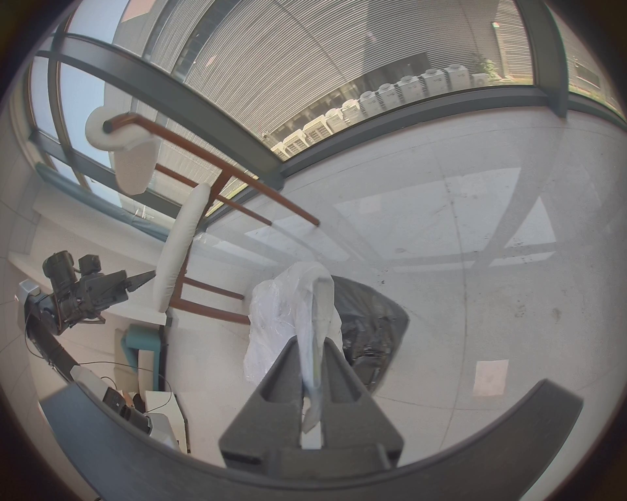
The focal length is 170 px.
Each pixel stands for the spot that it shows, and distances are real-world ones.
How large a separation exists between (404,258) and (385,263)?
2.21 inches

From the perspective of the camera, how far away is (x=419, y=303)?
1.213 ft

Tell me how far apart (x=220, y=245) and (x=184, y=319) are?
0.957 metres

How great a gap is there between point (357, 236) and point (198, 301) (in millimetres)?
1436

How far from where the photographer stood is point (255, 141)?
79.0 centimetres

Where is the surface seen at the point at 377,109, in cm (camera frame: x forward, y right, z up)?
(57.2, 28.0, 62.0)

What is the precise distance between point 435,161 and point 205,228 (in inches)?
87.72

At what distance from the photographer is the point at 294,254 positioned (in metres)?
0.706

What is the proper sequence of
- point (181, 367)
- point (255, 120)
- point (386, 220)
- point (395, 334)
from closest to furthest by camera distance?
point (395, 334)
point (386, 220)
point (255, 120)
point (181, 367)

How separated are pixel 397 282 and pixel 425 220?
0.639 feet

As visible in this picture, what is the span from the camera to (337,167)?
732mm

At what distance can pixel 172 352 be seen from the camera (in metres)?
1.526

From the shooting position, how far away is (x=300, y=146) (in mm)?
852

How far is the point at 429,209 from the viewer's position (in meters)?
0.423

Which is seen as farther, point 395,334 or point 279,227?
point 279,227

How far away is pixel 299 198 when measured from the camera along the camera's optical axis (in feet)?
2.714

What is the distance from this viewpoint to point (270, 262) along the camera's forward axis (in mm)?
789

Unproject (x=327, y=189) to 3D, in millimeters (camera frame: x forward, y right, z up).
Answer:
(723, 60, 279)

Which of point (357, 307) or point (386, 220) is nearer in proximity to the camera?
point (357, 307)

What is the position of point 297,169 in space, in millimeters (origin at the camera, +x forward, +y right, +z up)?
(909, -94, 470)

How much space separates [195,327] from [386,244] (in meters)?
1.555

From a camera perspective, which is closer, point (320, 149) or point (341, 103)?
point (341, 103)

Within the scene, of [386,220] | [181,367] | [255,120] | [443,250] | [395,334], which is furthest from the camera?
[181,367]
